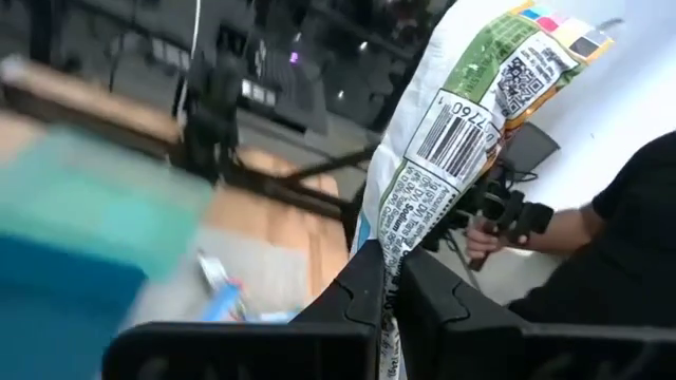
Find the depth of the white-and-green wrapped granola bar at (x=454, y=126). Roughly is fine.
about 9 centimeters
The spot at pixel (x=476, y=98) or the spot at pixel (x=258, y=109): which one is farther away from the camera?
the spot at pixel (x=258, y=109)
How far is the spot at pixel (x=467, y=94) from where the picture was taken? Roughly is fine.
about 9 centimeters
In the actual world, the white-and-green wrapped granola bar at (x=454, y=126) is how far from the spot at pixel (x=476, y=98)? Roughly is fine.
about 1 centimeter
The spot at pixel (x=378, y=282) closer than 3 centimeters to the lens?
no
is the spot at pixel (x=87, y=90) closer than 200 centimeters to the camera
yes
Which of these two is further from the camera: the spot at pixel (x=496, y=76), the spot at pixel (x=332, y=348)?
the spot at pixel (x=496, y=76)
